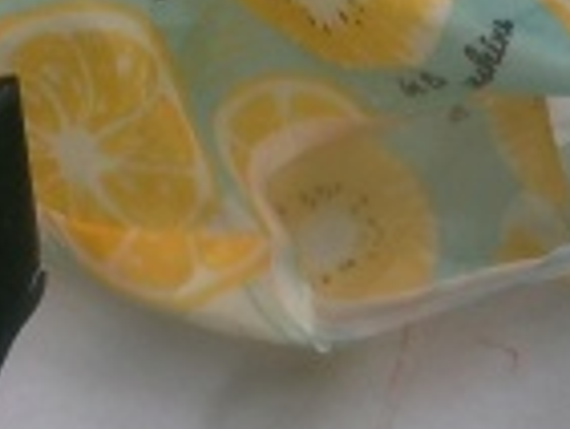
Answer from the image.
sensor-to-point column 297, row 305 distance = 0.15 m
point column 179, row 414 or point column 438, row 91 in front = Point column 438, row 91
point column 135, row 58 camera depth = 0.14 m
